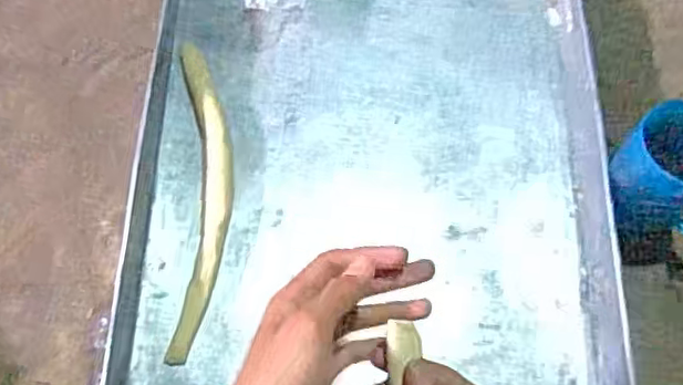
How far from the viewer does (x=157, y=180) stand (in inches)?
23.95

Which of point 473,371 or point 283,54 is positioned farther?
point 283,54

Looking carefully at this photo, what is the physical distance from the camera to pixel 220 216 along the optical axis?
59.6 cm

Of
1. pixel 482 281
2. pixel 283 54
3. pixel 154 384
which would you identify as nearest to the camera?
pixel 154 384

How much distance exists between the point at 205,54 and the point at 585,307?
426mm

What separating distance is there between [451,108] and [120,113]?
326 millimetres

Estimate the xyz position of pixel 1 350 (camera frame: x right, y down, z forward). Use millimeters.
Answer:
(-287, 133, 543)

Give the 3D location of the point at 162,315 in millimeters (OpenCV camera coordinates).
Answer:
(-155, 106, 564)

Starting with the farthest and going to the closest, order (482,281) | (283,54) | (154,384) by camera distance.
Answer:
(283,54) > (482,281) > (154,384)

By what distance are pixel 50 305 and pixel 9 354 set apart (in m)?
0.050

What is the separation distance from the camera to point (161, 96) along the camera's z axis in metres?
0.635

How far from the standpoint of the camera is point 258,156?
0.622m

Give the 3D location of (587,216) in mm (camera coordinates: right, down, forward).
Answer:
(224, 22, 625)

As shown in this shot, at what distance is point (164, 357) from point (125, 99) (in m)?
0.256

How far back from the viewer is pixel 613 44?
0.709 meters

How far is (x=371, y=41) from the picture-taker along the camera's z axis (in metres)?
0.686

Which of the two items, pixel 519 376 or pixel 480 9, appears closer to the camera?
pixel 519 376

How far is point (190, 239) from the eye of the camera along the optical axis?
586 mm

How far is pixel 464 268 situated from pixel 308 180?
0.164m

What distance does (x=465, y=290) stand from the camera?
602mm

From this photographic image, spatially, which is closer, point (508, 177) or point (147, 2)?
point (508, 177)

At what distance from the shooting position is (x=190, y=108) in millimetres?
632

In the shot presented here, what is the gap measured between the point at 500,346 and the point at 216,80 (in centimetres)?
36.2
